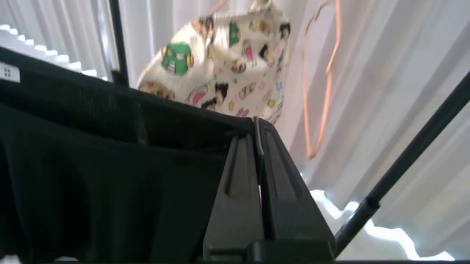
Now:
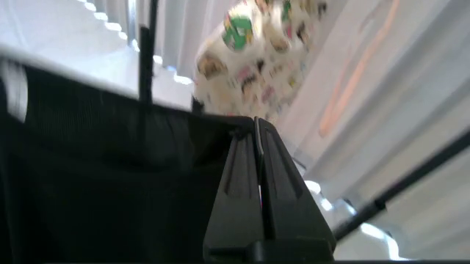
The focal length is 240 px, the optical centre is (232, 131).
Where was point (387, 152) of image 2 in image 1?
[379, 143]
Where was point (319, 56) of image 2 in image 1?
[293, 64]
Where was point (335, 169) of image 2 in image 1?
[333, 170]
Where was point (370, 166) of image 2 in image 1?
[366, 161]
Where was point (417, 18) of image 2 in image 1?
[374, 13]
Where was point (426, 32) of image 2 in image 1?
[385, 24]
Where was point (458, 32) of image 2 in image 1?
[414, 19]
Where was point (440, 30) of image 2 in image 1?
[398, 20]
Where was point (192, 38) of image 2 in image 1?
hidden
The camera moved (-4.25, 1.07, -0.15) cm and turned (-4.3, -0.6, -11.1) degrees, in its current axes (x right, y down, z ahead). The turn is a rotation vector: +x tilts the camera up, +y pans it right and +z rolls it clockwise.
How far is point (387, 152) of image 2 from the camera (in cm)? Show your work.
In image 1: (379, 143)
Lens distortion: small
With the camera's turn undone = (379, 143) rotated by (4.3, 0.6, 11.1) degrees = (378, 153)
Parallax in x = 378 - 387 = -9 px, too small to triangulate
Estimated depth: about 103.5 cm
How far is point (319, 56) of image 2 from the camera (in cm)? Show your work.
In image 1: (293, 64)
Lens distortion: small
With the camera's turn undone = (293, 64) rotated by (4.3, 0.6, 11.1) degrees = (311, 58)
Parallax in x = 311 - 319 = -8 px, too small to triangulate
Estimated depth: about 108.1 cm
